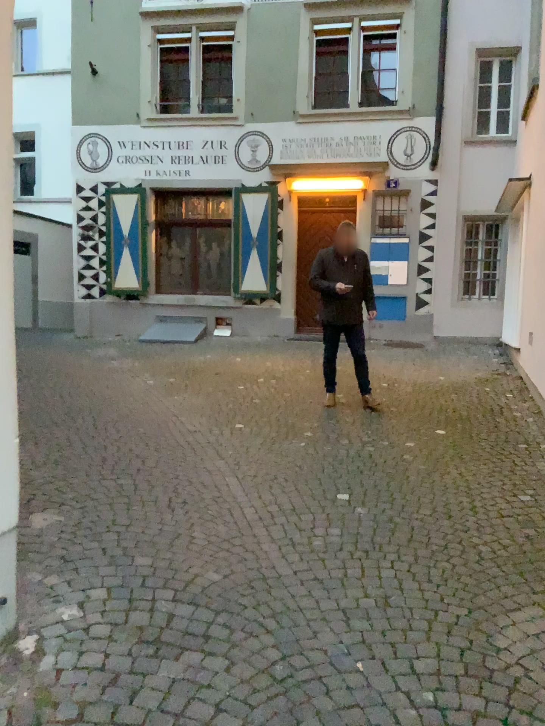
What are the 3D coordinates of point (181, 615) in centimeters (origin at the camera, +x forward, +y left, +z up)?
(222, 33, -96)

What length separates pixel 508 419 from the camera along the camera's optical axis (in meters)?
4.92

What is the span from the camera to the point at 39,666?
187 cm

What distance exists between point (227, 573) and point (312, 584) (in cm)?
37

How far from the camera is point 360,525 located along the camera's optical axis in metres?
3.13

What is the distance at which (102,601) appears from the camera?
225 cm

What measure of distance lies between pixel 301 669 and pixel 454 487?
6.21 ft

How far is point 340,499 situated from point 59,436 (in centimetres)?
204

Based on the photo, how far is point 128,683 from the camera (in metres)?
1.84

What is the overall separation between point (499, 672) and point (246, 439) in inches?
107

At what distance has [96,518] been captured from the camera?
297cm

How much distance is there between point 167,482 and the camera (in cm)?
359

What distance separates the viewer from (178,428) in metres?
4.71

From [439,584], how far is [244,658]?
3.14ft

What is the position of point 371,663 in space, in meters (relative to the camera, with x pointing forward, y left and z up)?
(2.04, -0.34, -1.05)

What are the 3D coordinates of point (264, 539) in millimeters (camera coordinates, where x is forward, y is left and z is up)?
(2959, 36, -903)

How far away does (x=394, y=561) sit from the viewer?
2736 millimetres
